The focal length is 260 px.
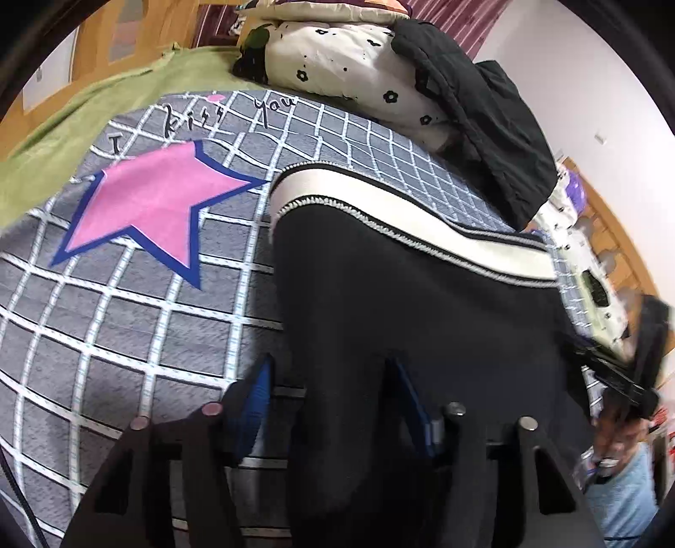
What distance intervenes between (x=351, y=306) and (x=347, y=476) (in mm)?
83

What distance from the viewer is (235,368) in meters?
0.124

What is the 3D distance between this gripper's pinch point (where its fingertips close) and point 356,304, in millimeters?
31

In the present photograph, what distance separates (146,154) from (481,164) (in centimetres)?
52.8

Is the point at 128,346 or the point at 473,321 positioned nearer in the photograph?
the point at 128,346

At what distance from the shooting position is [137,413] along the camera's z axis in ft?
0.292

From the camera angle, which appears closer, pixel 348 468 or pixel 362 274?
pixel 348 468

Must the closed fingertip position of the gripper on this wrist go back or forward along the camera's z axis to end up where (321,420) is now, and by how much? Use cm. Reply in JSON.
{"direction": "back", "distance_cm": 2.6}

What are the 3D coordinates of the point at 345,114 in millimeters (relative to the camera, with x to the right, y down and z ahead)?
(19, -284, 341)

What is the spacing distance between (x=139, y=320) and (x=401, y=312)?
0.488 feet

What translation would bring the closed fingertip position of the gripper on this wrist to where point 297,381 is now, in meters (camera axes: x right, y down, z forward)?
(-0.019, 0.013, 0.003)

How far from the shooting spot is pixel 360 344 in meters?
0.126

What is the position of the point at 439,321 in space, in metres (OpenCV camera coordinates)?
(0.065, 0.018, 0.151)

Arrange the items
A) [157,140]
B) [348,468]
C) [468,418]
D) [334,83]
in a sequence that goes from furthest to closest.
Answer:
[334,83], [157,140], [348,468], [468,418]

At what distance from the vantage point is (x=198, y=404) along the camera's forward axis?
4.18 inches

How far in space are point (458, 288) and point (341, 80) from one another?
41.8 cm

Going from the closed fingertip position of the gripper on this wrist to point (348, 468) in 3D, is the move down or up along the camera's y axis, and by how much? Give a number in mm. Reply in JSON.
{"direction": "down", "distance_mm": 42}

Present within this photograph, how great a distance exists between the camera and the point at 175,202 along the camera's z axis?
0.161 m

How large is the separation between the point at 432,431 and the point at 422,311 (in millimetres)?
90

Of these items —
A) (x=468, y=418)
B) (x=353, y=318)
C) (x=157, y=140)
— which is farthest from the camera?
(x=157, y=140)

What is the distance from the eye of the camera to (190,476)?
46mm

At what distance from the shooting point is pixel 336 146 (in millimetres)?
286

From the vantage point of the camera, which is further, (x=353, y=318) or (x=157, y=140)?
(x=157, y=140)

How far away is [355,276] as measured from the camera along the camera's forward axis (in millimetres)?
137

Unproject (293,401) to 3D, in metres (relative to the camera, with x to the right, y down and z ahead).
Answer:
(-0.021, 0.057, 0.127)

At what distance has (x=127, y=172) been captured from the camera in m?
0.132

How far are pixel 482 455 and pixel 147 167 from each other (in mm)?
249
